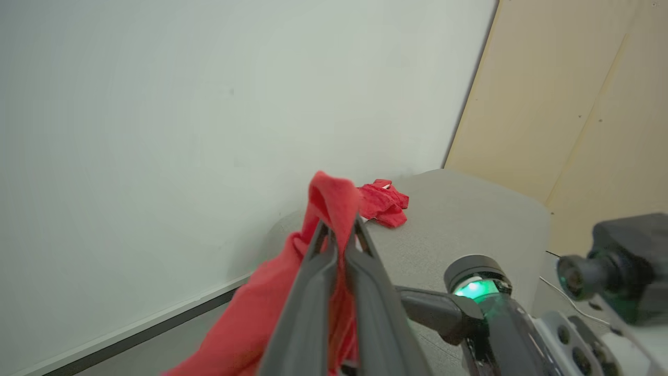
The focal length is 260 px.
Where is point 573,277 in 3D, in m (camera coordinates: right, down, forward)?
(0.112, 0.037, 0.115)

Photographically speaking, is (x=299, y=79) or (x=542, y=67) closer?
(x=299, y=79)

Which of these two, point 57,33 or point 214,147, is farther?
point 214,147

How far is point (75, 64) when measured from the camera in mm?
362

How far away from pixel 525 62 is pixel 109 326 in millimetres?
1850

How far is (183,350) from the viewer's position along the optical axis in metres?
0.633

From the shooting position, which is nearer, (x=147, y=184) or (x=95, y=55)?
(x=95, y=55)

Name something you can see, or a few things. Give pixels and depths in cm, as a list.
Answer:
- wall (157, 105): 45.9 cm

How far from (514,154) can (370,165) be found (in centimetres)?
86.7

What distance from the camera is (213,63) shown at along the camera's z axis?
49.9 cm

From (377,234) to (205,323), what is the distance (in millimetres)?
550

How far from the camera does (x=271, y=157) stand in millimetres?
685

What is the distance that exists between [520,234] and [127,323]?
1039 millimetres

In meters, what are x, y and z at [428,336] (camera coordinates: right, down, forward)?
(0.145, 0.212, 0.389)

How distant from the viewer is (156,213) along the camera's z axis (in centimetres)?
52.9

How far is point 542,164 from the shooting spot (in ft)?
4.184

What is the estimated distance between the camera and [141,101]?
1.444ft

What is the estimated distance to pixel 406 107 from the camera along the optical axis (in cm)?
106.1
